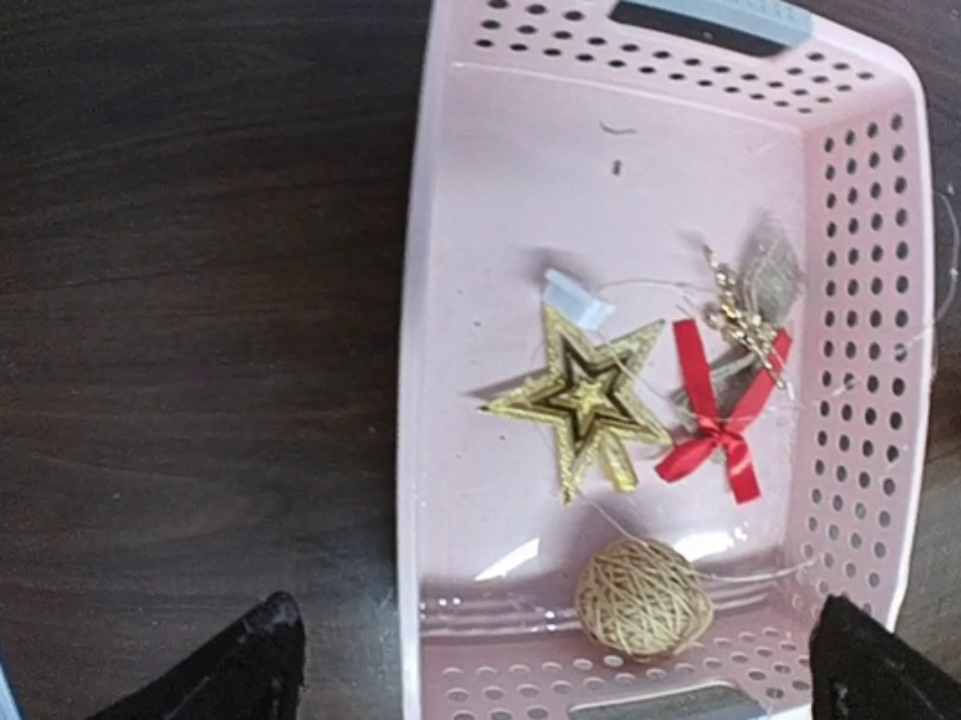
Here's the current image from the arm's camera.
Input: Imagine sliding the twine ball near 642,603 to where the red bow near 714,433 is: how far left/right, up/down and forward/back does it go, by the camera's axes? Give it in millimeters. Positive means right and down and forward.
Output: +39, -63, +46
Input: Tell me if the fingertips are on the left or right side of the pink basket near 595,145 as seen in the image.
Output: left
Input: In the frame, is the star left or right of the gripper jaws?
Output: right
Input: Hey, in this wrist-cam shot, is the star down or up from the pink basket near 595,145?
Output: down
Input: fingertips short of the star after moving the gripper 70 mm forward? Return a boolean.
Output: True
